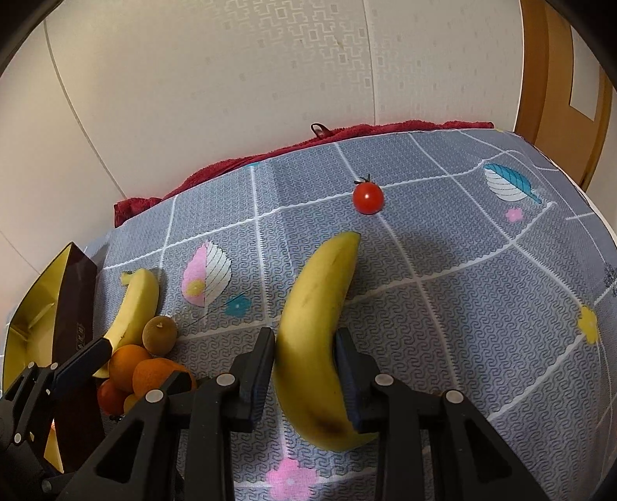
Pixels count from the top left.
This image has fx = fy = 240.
Query: Depth comparison between pixel 473,190 and pixel 347,384: which is farther?
Result: Pixel 473,190.
Query: the depth at the cherry tomato at 367,198? No need to be exact. Don't use digits.
Result: Eighteen centimetres.
Query: Please tell me whether pixel 252,363 or pixel 128,375 is farther from the camera.
Result: Pixel 128,375.
